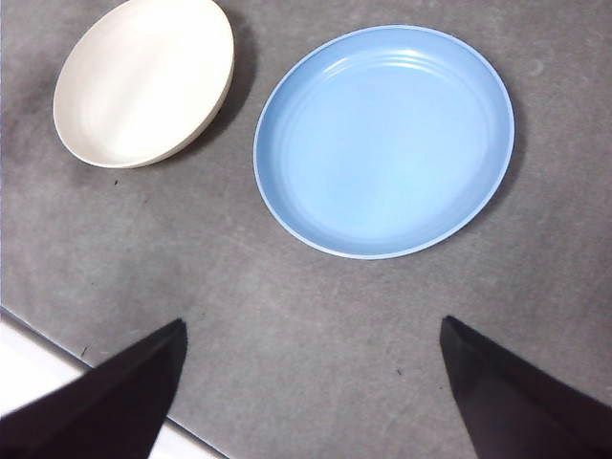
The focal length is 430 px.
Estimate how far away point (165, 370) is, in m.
0.107
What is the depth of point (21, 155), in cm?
46.9
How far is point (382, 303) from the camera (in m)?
0.319
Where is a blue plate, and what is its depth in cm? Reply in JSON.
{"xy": [383, 141], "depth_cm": 35.8}
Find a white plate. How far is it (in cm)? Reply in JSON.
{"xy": [144, 81], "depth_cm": 44.4}
